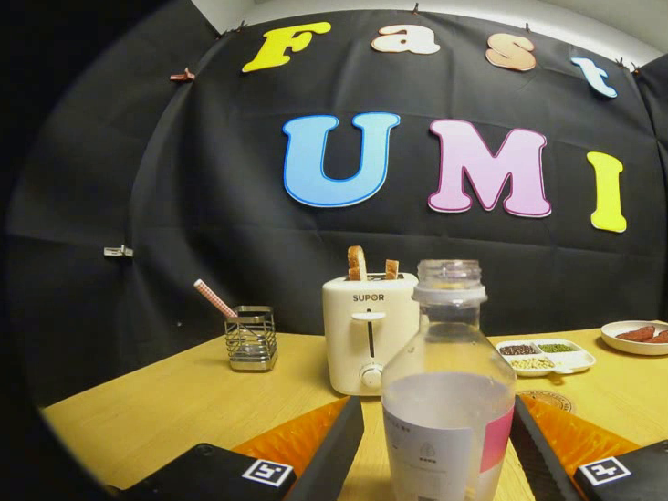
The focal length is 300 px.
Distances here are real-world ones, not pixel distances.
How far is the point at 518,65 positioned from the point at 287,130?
0.815 metres

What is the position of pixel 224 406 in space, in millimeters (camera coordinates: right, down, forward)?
(-149, 196, 295)

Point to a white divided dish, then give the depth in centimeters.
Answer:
[547, 357], 34.8 centimeters

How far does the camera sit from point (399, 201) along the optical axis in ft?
2.242

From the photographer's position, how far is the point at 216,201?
2.432 ft

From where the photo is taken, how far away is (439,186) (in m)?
0.674

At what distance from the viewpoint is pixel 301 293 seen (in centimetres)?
69.3

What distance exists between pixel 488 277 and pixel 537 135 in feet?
1.708

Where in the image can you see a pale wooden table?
[151,402]

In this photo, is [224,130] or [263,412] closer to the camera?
[263,412]

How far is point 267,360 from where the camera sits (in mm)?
431

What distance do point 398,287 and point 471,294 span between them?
22.2 cm

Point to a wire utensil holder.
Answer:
[251, 338]

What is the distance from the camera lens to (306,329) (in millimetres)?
687

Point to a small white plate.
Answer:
[645, 338]

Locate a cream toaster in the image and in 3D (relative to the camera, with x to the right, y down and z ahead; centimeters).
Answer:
[368, 332], at (3.5, 10.5, 32.3)

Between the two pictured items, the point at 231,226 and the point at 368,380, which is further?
the point at 231,226

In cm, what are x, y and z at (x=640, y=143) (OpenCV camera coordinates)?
(111.0, -56.0, 63.3)

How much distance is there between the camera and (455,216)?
66.5cm

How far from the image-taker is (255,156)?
2.449 feet

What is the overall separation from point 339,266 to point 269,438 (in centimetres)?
58.7

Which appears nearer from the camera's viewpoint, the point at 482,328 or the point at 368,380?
the point at 368,380
